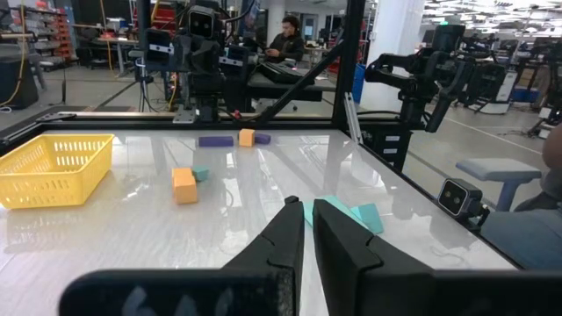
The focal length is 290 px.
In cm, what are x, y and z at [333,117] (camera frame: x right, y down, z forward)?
(15.0, -13.2, 86.1)

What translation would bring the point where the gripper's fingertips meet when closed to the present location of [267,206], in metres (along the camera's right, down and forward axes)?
(-0.038, 0.060, 0.380)

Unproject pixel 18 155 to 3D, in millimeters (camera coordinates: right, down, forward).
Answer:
(-433, -8, 458)

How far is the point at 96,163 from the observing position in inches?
19.03

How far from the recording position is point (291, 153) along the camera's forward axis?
68.7cm

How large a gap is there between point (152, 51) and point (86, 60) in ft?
14.765

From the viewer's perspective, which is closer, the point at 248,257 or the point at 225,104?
the point at 248,257

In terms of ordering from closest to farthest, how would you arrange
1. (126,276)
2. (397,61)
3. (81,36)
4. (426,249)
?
(126,276) < (426,249) < (397,61) < (81,36)

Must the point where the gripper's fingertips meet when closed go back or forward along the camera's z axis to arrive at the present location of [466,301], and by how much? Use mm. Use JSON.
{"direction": "back", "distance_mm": 74}

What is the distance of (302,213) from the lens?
0.295ft

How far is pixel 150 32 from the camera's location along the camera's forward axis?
51.4 cm

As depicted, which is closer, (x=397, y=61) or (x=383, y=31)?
(x=397, y=61)

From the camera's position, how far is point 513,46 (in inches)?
135.76

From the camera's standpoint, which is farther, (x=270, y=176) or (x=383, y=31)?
(x=383, y=31)

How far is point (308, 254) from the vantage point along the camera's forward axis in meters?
0.397

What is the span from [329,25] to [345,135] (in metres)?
3.398

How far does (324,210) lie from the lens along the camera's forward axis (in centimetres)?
9.3

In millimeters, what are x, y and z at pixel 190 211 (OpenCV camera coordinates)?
(-153, 82, 465)

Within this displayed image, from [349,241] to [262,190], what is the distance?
469 mm

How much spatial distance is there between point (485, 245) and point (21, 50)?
4.614 meters

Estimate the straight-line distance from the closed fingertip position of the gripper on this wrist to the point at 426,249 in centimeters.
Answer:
37.3

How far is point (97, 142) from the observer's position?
559 mm

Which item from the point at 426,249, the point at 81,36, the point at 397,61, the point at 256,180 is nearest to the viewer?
the point at 426,249

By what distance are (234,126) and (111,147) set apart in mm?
331

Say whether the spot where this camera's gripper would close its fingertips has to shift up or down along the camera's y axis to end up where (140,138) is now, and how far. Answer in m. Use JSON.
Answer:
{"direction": "up", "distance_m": 0.076}

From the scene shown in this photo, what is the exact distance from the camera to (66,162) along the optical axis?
552 mm

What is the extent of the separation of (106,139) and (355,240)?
0.619 m
